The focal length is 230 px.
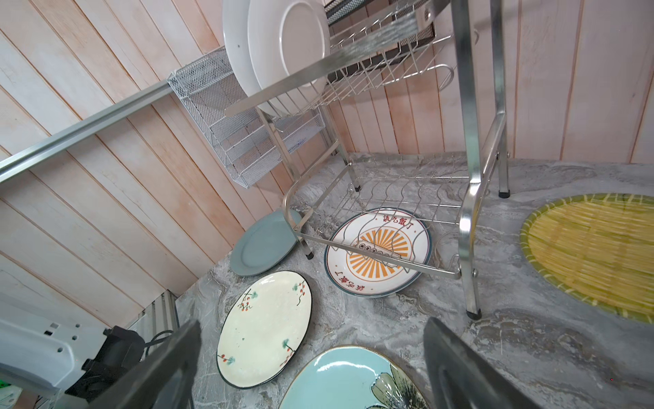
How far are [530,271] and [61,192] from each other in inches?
36.76

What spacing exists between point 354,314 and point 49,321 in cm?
42.8

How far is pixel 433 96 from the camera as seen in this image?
0.562 meters

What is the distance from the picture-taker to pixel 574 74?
1.222 ft

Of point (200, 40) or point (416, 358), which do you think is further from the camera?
point (200, 40)

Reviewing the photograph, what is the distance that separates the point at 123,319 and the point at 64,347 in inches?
17.84

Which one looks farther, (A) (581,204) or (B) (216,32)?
(B) (216,32)

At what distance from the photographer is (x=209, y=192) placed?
738 millimetres

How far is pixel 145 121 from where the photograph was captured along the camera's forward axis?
0.611 meters

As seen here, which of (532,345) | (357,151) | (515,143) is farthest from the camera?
(357,151)

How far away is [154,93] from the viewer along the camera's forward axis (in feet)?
1.942

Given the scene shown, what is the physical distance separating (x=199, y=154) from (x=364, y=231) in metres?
0.538

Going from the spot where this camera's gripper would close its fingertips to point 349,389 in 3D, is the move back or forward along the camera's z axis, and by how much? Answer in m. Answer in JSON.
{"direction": "forward", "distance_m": 0.202}

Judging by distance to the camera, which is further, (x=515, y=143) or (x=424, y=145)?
(x=424, y=145)

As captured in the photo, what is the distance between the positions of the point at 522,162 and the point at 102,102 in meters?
0.947

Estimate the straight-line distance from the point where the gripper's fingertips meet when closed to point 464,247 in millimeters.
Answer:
226

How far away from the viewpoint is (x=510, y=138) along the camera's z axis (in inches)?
19.18

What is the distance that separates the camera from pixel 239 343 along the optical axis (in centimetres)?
43.0

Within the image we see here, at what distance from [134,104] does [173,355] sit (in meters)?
0.701

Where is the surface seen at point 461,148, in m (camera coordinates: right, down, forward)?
(0.376, -0.127, 0.581)

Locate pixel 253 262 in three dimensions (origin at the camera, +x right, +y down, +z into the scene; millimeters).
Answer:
(-160, 149, 604)

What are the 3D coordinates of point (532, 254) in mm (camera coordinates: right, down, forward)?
(296, 66, 307)

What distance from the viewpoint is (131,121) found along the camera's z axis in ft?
1.951

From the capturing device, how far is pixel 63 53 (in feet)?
1.658

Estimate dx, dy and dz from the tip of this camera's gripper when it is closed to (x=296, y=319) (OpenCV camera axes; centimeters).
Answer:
(-3.2, 14.7, 31.6)

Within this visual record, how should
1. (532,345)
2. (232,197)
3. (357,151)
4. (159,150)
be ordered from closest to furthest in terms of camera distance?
(532,345) < (159,150) < (232,197) < (357,151)

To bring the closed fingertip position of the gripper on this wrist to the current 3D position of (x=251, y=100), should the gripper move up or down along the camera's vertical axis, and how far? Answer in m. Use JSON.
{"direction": "up", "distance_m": 0.177}
